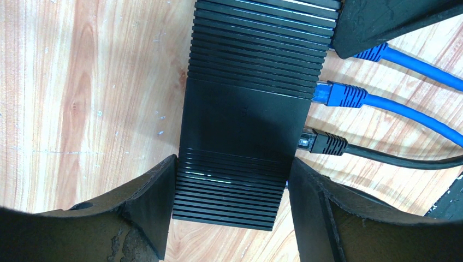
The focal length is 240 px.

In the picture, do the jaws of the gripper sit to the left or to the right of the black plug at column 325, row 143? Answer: Left.
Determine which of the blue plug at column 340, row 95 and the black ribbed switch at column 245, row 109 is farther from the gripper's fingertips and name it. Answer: The blue plug.
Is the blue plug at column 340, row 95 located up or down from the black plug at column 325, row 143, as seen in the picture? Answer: Up.
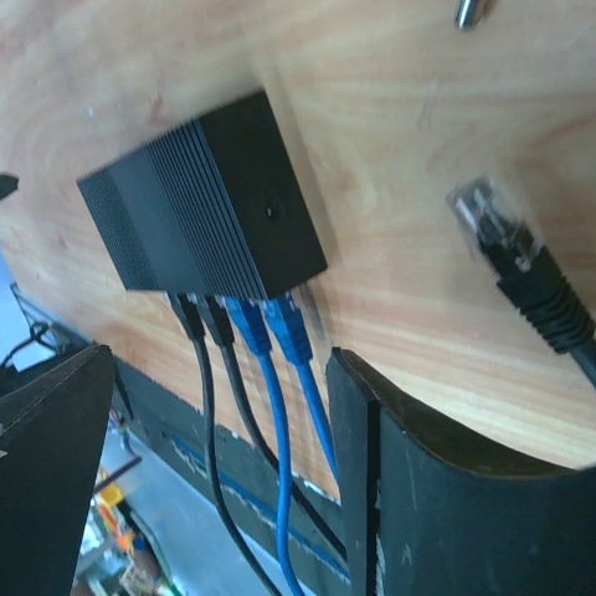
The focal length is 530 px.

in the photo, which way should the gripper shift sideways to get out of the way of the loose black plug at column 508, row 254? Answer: Left.
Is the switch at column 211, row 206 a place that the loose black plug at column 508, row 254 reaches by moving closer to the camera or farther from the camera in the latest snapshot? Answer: Farther.
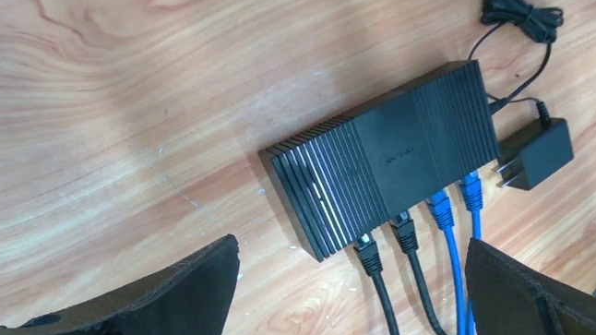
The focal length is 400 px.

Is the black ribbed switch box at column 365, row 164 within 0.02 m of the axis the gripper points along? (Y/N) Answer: N.
